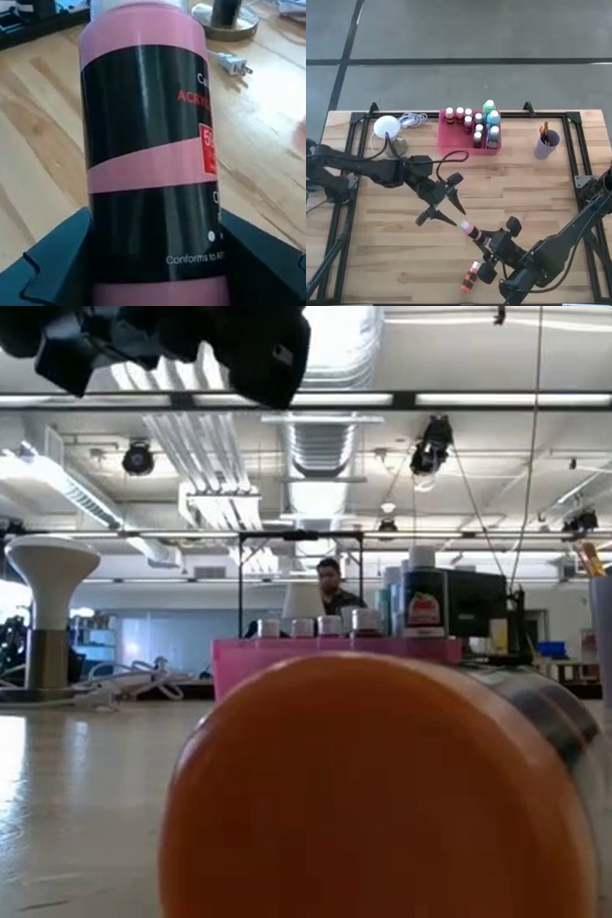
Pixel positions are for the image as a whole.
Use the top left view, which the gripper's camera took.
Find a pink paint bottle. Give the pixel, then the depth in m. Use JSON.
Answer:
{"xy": [150, 163], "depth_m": 0.081}

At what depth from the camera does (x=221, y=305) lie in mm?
84

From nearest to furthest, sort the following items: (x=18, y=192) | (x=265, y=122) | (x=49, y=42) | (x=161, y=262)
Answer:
1. (x=161, y=262)
2. (x=18, y=192)
3. (x=265, y=122)
4. (x=49, y=42)

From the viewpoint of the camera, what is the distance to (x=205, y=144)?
0.088m

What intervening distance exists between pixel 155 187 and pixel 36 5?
0.530 meters

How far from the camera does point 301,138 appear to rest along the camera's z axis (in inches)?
16.61

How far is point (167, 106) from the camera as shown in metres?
0.084

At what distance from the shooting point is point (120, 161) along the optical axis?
83mm

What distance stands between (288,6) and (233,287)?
0.604 meters

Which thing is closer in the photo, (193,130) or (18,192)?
(193,130)

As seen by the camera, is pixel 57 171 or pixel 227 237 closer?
pixel 227 237

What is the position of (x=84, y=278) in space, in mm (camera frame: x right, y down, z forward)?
(-14, 25, 76)

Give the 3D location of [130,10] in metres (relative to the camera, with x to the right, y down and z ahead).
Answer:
(-0.005, -0.032, 0.088)

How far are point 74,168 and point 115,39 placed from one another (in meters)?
0.302

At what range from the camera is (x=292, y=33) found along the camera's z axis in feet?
1.911

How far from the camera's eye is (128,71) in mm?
85

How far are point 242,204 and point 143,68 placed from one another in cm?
29.1

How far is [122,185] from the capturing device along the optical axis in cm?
8.2
